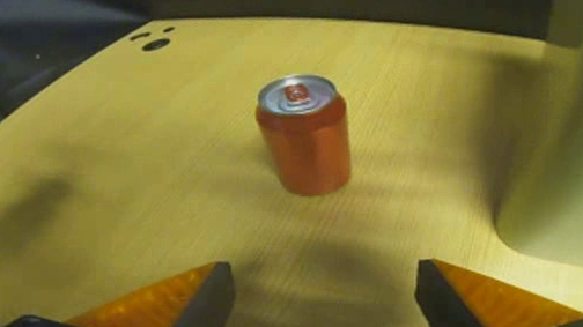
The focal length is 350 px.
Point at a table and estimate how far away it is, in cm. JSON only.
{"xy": [133, 128], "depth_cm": 38.8}
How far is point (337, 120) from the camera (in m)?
0.24
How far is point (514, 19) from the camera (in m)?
0.45
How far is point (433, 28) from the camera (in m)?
0.53
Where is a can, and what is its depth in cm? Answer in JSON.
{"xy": [304, 136], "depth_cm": 24.3}
